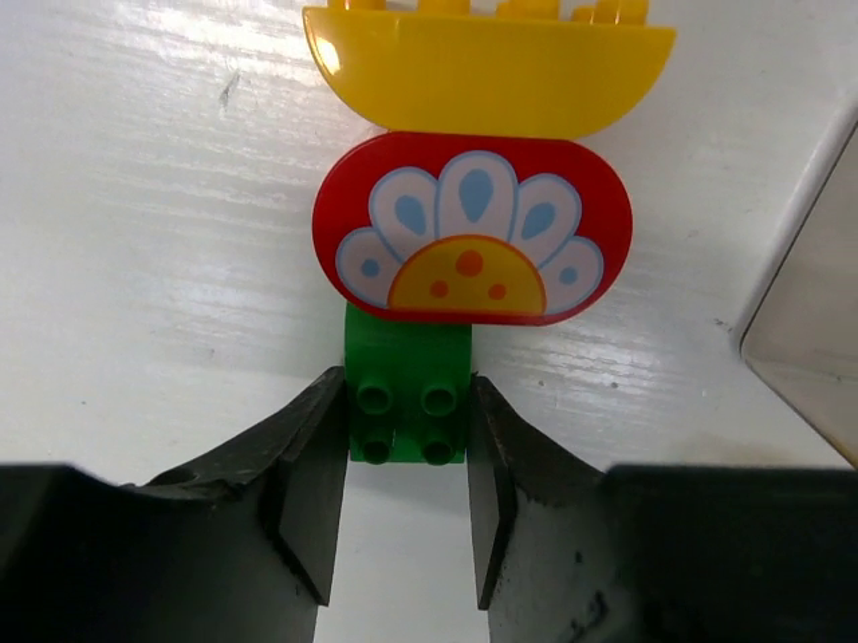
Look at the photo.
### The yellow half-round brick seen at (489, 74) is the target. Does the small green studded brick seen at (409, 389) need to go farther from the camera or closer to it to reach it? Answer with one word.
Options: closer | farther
closer

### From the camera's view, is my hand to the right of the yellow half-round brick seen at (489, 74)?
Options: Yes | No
No

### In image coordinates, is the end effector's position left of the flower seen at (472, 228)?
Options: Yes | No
Yes

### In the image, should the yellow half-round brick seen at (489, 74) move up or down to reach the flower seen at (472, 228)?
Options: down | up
down

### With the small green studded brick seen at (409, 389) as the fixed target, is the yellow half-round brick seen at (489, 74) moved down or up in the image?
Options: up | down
down

